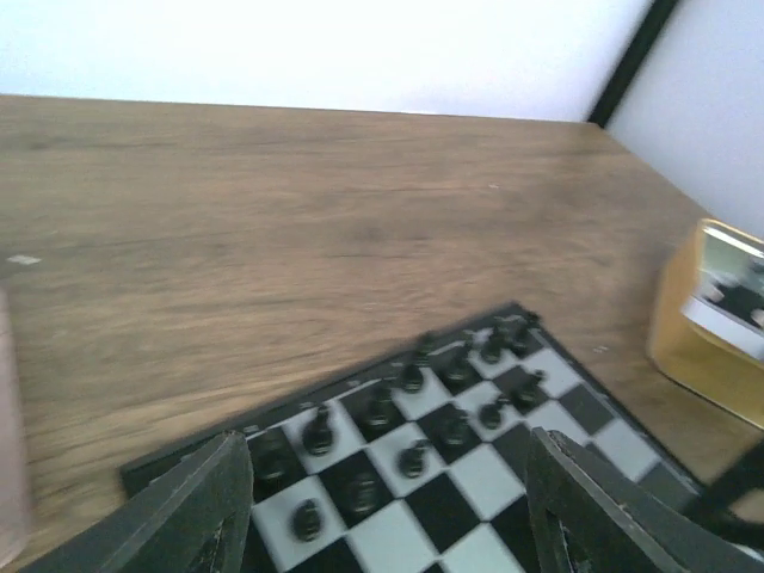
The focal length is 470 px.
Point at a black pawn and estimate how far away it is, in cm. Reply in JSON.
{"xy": [306, 519], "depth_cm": 20.8}
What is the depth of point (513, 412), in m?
0.28
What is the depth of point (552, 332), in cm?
37.0
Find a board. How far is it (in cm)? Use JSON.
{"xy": [451, 516], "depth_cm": 23.0}
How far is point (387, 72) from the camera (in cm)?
59.5
